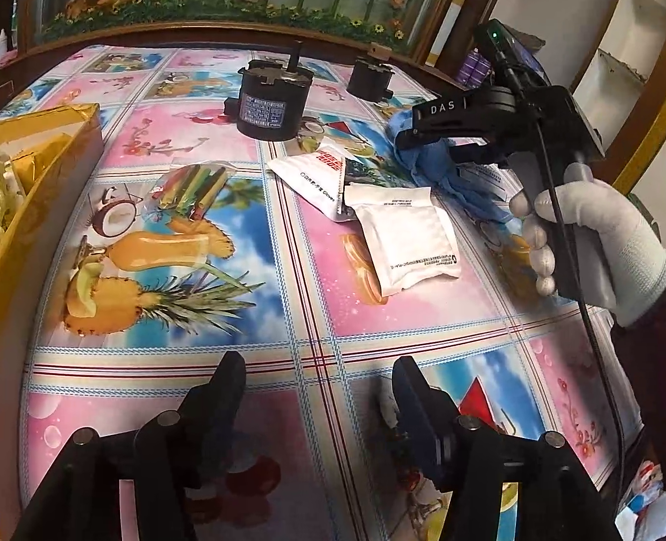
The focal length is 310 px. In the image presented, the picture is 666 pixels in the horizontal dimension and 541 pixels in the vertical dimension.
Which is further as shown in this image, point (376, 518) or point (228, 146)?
point (228, 146)

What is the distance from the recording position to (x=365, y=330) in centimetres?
15.3

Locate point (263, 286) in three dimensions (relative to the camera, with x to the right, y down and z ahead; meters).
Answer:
(-0.035, 0.008, 0.152)

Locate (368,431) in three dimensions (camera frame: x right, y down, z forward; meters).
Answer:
(0.016, 0.069, 0.119)

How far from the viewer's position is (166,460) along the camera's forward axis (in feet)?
0.178

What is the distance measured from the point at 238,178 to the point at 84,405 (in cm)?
16.8

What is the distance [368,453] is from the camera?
4.43 inches

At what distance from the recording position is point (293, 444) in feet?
0.352

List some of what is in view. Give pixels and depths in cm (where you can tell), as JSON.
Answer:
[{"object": "gold box", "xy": [46, 160]}, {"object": "blue towel", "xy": [442, 171], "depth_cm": 26.3}]

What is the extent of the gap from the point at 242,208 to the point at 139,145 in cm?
11.9

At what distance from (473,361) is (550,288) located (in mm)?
73

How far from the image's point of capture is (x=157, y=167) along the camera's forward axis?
18.7 cm

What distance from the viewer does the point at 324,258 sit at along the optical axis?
0.578ft

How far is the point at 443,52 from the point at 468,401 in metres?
1.733

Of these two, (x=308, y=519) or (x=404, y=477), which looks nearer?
(x=308, y=519)

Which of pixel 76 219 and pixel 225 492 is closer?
pixel 225 492

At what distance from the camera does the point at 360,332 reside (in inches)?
5.97

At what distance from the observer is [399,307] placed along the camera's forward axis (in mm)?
170
